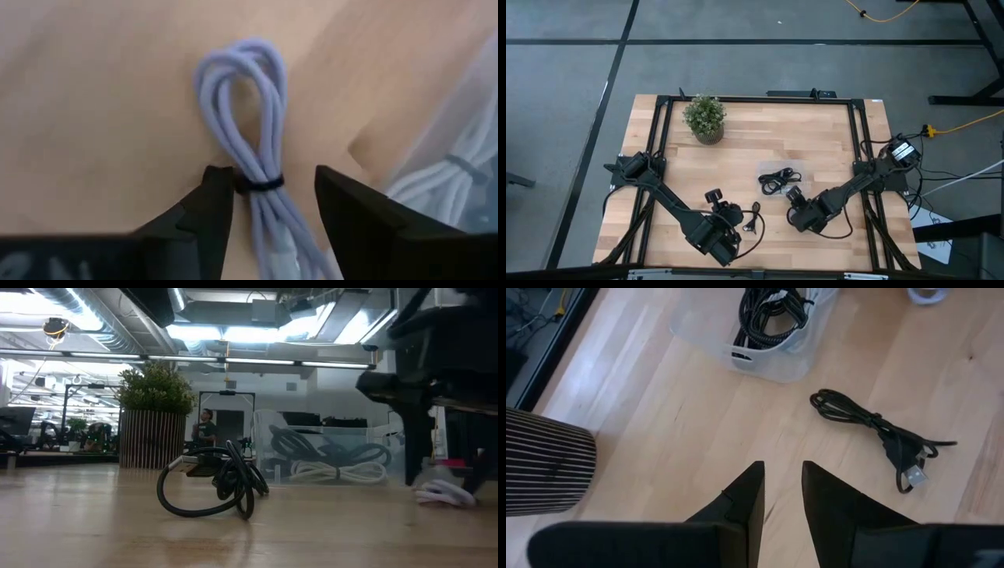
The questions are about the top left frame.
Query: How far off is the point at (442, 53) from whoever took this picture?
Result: 0.129 m
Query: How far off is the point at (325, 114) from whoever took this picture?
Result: 0.115 m
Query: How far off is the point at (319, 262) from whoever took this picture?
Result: 0.111 m
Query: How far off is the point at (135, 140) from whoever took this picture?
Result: 0.093 m
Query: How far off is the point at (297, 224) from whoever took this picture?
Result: 0.106 m
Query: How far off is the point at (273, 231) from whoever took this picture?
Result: 0.106 m
